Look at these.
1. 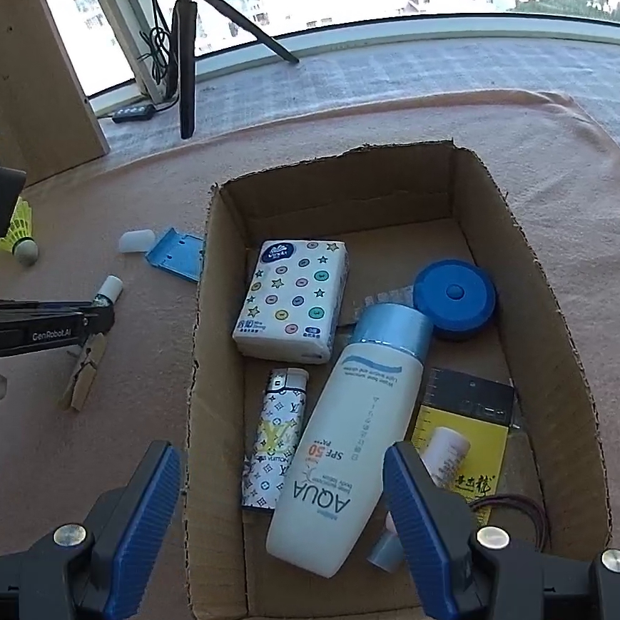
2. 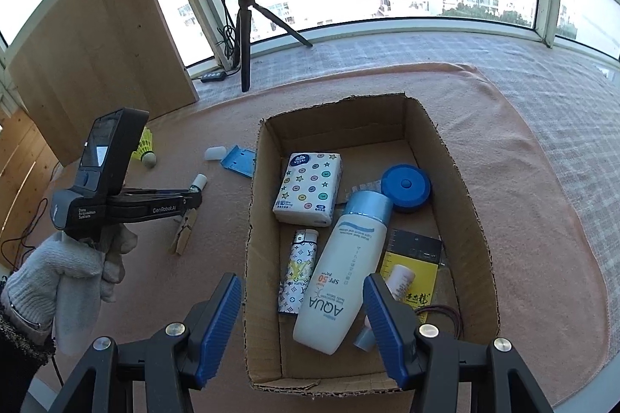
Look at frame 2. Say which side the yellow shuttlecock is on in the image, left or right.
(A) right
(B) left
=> (B) left
